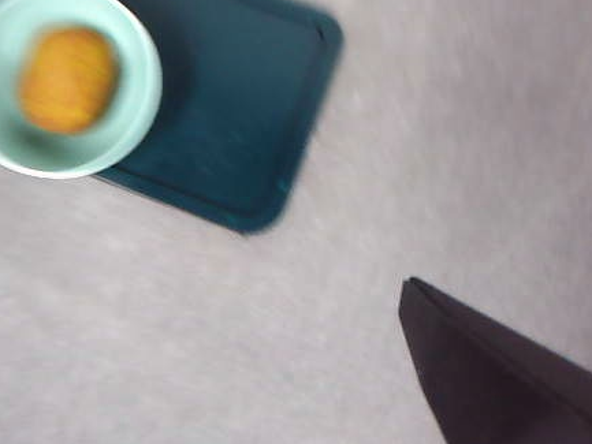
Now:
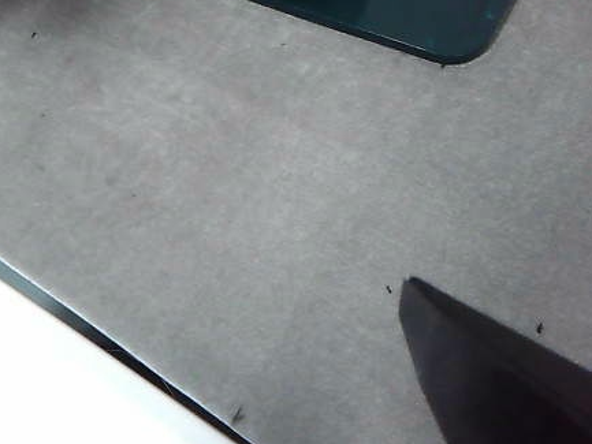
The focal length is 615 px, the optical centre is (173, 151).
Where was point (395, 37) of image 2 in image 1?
[199, 209]
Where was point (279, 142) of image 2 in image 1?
[99, 336]
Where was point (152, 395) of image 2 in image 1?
out of view
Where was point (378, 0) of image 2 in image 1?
[179, 162]
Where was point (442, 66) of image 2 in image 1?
[246, 238]
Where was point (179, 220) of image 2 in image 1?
[8, 437]
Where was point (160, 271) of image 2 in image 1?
out of view
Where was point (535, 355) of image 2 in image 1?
on the gripper
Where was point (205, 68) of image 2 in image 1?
[10, 251]
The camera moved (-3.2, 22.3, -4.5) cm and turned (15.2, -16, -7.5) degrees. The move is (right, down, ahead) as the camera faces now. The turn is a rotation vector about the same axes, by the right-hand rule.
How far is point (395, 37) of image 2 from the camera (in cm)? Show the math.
In image 1: (199, 209)
Lens distortion: small
With the camera's turn undone = (199, 209) rotated by (-15.2, 16, 7.5) degrees = (366, 406)
Disparity in y = 406 − 37 = 369 px
Pixels from centre = 406 − 151 = 255 px
Depth = (focal length × move down − pixels from centre × move ahead) ÷ disparity = (615 × 22.3 − 255 × (-4.5)) ÷ 369 = (13714.5 − (-1147.5)) ÷ 369 = 14862 ÷ 369 = 40.3 cm
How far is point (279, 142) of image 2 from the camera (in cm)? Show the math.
In image 1: (99, 336)
Lens distortion: small
With the camera's turn undone = (99, 336) rotated by (-15.2, 16, 7.5) degrees = (236, 533)
Disparity in y = 533 − 142 = 391 px
Pixels from centre = 533 − 151 = 382 px
Depth = (focal length × move down − pixels from centre × move ahead) ÷ disparity = (615 × 22.3 − 382 × (-4.5)) ÷ 391 = (13714.5 − (-1719)) ÷ 391 = 15433.5 ÷ 391 = 39.5 cm
